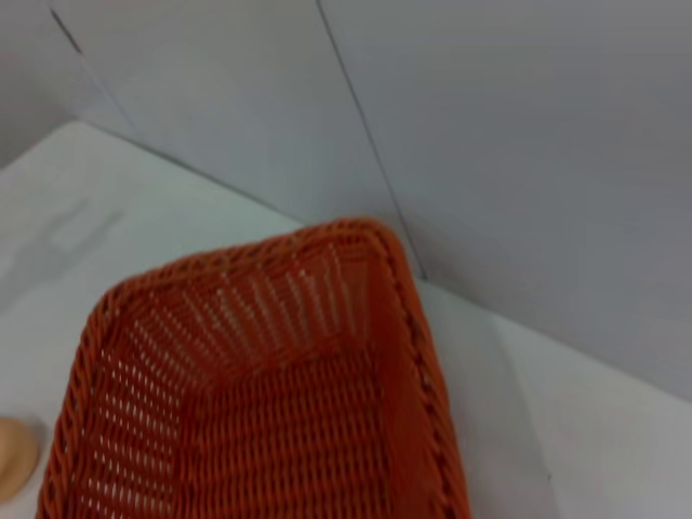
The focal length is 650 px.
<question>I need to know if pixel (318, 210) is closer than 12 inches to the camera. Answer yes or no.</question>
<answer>No.</answer>
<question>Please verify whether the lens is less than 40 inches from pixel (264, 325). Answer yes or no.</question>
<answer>Yes.</answer>
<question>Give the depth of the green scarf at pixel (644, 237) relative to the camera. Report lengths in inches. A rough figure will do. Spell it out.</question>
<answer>Not in this picture.</answer>
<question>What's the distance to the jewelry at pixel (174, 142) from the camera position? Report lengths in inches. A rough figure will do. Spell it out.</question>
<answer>No jewelry in this image.</answer>
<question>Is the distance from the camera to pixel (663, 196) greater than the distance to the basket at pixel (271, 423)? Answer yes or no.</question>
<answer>No.</answer>
